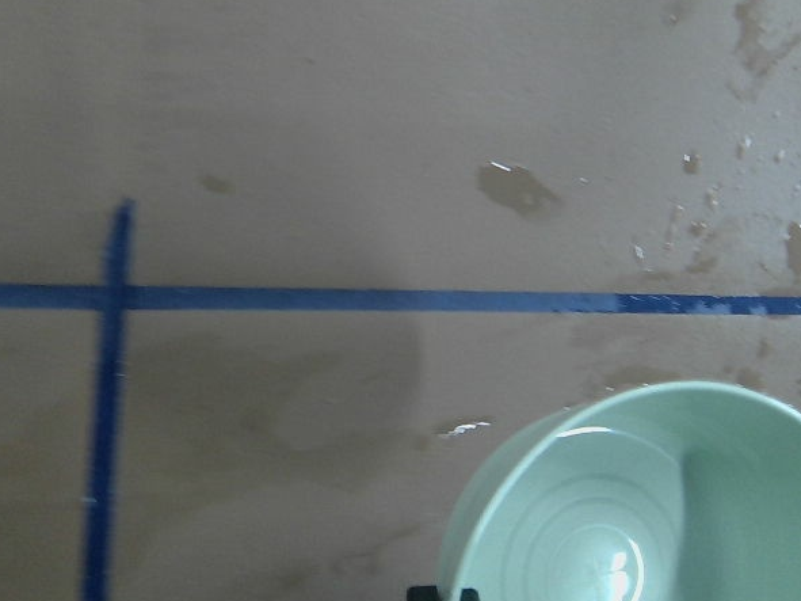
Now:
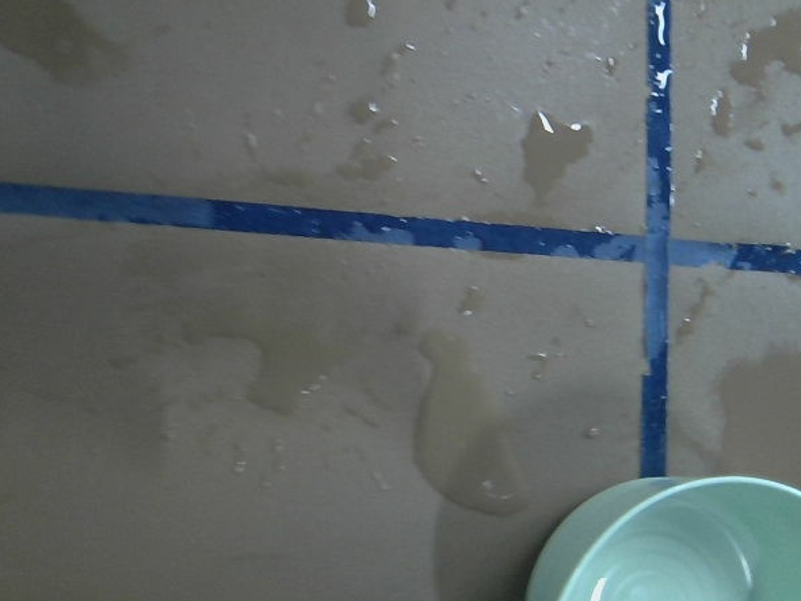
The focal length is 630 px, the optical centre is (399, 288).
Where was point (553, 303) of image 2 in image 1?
out of view
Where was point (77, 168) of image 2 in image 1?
[539, 278]
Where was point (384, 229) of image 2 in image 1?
[714, 306]
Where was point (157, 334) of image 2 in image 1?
[593, 385]
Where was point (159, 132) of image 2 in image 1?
[584, 250]
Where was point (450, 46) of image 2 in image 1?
[743, 181]
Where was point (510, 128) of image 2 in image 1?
[779, 233]
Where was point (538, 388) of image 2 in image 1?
out of view
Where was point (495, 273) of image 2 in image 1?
[777, 330]
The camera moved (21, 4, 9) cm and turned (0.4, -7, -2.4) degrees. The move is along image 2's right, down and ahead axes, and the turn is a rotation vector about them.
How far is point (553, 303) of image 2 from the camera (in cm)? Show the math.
Same point in image 1: out of view, so can't triangulate
Estimated depth ≈ 22.8 cm
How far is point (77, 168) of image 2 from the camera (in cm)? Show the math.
Same point in image 1: (539, 278)
Lens distortion: small
Corrected for the turn = (539, 278) rotated by (-0.4, 7, 2.4) degrees = (623, 290)
Shift in x = 623 - 77 = 546 px
Pixels from centre = 623 - 399 = 224 px
Depth = (focal length * move right - pixels from centre * move ahead) / shift = (630 * 21 - 224 * 9) / 546 = (13230 - 2016) / 546 = 11214 / 546 = 20.5 cm
